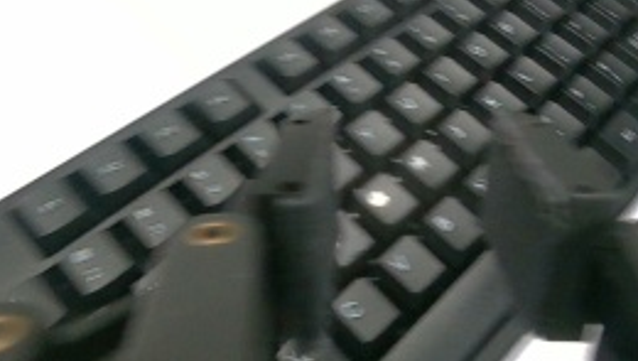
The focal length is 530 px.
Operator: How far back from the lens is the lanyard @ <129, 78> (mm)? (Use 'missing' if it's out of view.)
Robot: missing
